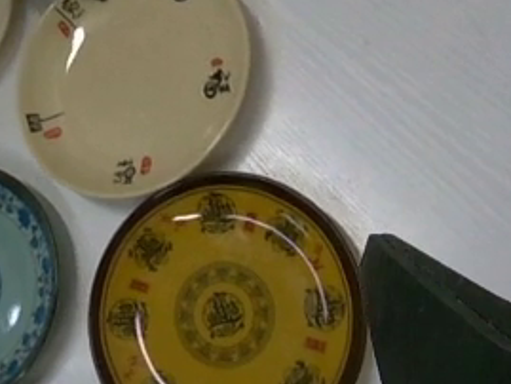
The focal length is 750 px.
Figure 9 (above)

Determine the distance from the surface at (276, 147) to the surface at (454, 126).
Around 93mm, point to point.
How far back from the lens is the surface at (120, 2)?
Somewhere near 455mm.
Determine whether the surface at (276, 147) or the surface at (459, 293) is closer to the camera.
The nearer one is the surface at (459, 293).
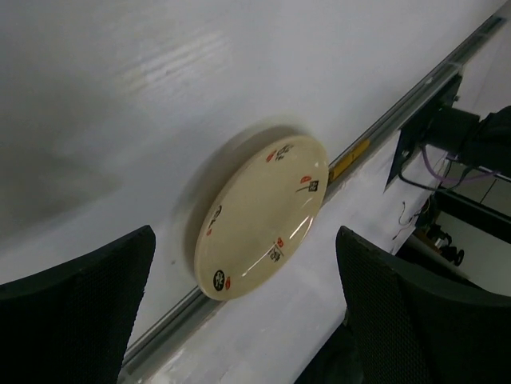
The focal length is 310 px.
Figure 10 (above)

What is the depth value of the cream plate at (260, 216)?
Estimated at 271mm.
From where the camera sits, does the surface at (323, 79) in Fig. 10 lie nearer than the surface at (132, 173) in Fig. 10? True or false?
False.
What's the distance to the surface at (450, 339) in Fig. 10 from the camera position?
Roughly 59mm.
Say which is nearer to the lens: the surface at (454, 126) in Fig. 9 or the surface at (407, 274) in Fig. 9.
The closer one is the surface at (407, 274) in Fig. 9.
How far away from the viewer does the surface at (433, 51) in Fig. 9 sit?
Depth: 399mm.
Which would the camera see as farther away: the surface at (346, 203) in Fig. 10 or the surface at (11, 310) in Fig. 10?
I'd go with the surface at (346, 203) in Fig. 10.
